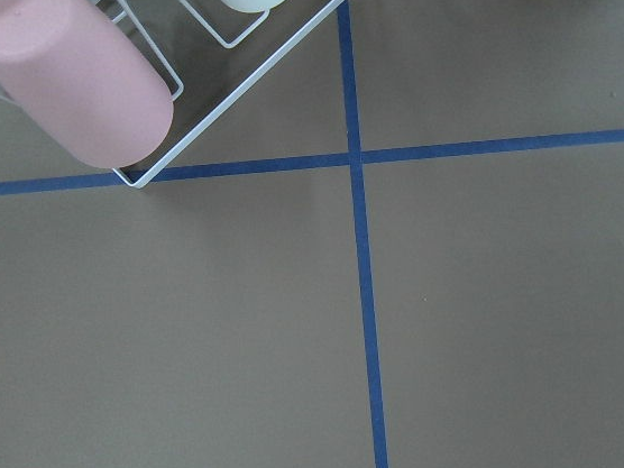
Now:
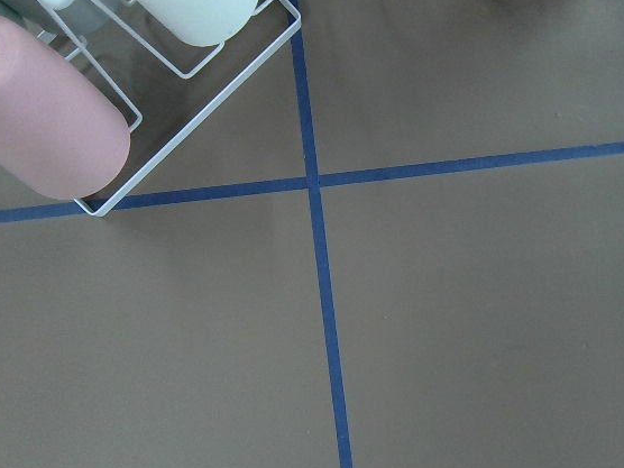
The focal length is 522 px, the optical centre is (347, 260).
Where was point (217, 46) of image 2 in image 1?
[262, 14]
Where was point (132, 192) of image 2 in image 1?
[172, 164]
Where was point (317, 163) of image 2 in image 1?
[360, 138]
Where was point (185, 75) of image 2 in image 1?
[228, 44]
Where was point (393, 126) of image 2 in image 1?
[440, 102]
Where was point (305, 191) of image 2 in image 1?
[347, 167]
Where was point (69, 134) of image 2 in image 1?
[114, 99]
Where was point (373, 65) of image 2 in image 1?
[421, 38]
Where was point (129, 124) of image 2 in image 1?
[172, 92]
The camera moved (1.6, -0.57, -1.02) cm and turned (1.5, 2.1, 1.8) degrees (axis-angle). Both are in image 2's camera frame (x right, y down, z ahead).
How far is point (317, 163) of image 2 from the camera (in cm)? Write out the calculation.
Same point in image 1: (360, 138)
Lens distortion: small
With the camera's turn undone = (360, 138) rotated by (-1.5, -2.1, -1.8) degrees = (337, 152)
Shift in x = 337 - 317 = 20 px
Pixels from centre = 337 - 347 = -10 px
Depth = (focal length * move right - pixels from centre * move ahead) / shift = (522 * 1.6 - (-10) * (-1.02)) / 20 = (835.2 - 10.2) / 20 = 825 / 20 = 41.2 cm
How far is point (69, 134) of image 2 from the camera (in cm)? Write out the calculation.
Same point in image 1: (114, 99)
Lens distortion: small
With the camera's turn undone = (114, 99) rotated by (-1.5, -2.1, -1.8) degrees = (88, 119)
Shift in x = 88 - 69 = 19 px
Pixels from centre = 88 - 347 = -259 px
Depth = (focal length * move right - pixels from centre * move ahead) / shift = (522 * 1.6 - (-259) * (-1.02)) / 19 = (835.2 - 264.18) / 19 = 571.02 / 19 = 30.1 cm
